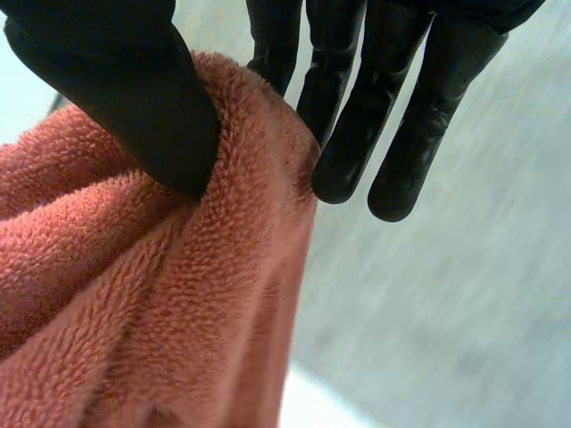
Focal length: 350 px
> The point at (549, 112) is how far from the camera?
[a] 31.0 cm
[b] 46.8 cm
[b] 46.8 cm
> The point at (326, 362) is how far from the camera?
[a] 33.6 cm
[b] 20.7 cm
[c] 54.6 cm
[c] 54.6 cm
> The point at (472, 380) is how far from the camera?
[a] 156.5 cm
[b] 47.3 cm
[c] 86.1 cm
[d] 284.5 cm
[b] 47.3 cm
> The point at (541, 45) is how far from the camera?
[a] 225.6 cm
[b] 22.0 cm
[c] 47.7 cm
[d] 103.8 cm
[c] 47.7 cm
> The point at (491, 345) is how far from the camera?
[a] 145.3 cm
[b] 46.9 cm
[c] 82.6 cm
[b] 46.9 cm
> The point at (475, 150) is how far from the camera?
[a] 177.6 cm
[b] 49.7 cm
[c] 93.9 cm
[b] 49.7 cm
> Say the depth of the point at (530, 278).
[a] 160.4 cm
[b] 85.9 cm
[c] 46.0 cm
[c] 46.0 cm
